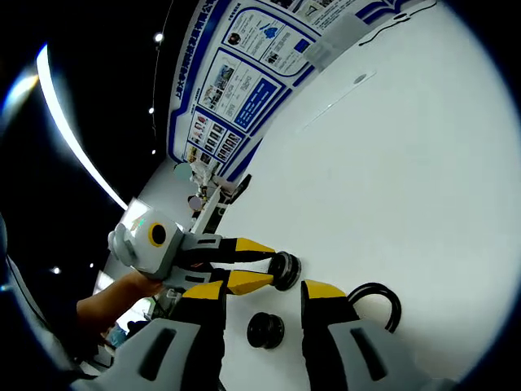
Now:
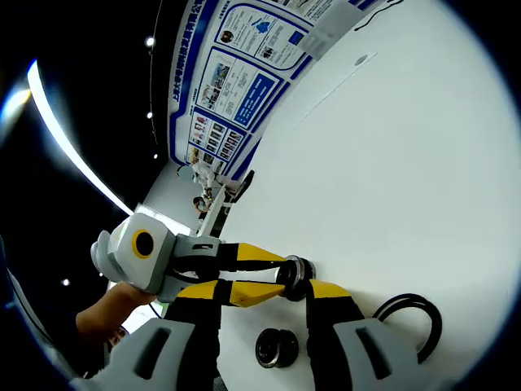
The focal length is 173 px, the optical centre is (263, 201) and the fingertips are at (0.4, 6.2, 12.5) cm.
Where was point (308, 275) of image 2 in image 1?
[295, 268]
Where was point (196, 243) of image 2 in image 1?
[201, 239]
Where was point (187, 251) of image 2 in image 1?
[193, 245]
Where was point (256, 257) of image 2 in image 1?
[251, 248]
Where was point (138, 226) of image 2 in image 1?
[154, 218]
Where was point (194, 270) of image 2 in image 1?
[198, 262]
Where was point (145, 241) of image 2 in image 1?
[159, 232]
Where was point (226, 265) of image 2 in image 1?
[226, 256]
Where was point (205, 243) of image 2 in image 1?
[209, 238]
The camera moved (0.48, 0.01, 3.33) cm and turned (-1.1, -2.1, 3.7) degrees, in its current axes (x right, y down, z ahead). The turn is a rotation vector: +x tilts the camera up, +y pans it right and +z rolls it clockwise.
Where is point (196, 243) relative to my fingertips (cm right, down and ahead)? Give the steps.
Match in image 1: (201, 239)
Lens distortion: small
Corrected for the turn = (201, 239) rotated by (1.1, 2.1, -3.7) degrees = (211, 239)
Parallax in x = 211 − 196 = 15 px
Pixels from centre = 211 − 263 = -52 px
Depth = (focal length × move right − pixels from centre × move ahead) ÷ parallax = (173 × 0.48 − (-52) × 3.33) ÷ 15 = (83.04 − (-173.16)) ÷ 15 = 256.2 ÷ 15 = 17.1 cm
Right of the camera ≈ -7.2 cm
Down from the camera ≈ 4.5 cm
Offset = (right, down, depth) − fingertips = (-7.2, 4.5, 17.1) − (0.4, 6.2, 12.5) = (-7.6, -1.7, 4.6) cm
Between the fingers? no
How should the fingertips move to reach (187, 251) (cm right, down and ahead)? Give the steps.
Match in image 1: (193, 245)
Lens distortion: too large to triangulate
Depth by eye ≈ 17.0 cm
Right of the camera ≈ -8.3 cm
Down from the camera ≈ 5.4 cm
Offset = (right, down, depth) − fingertips = (-8.3, 5.4, 17.0) − (0.4, 6.2, 12.5) = (-8.7, -0.8, 4.5) cm
Between the fingers? no
